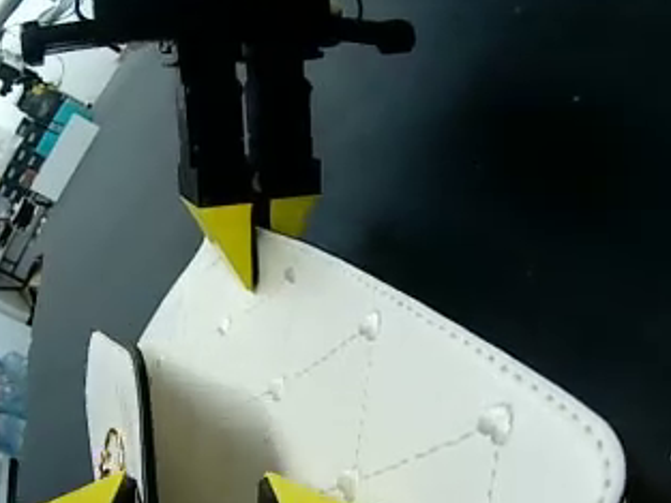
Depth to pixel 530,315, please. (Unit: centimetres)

It's about 14.4 cm away.

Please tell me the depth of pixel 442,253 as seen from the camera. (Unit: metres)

Estimated at 0.183 m.

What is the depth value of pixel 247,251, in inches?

6.5 in or so.

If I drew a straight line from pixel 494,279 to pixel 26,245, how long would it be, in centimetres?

Roughly 538.8 cm in a straight line.

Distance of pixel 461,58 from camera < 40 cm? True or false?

true

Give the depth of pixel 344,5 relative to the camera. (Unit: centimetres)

Estimated at 37.6 cm.

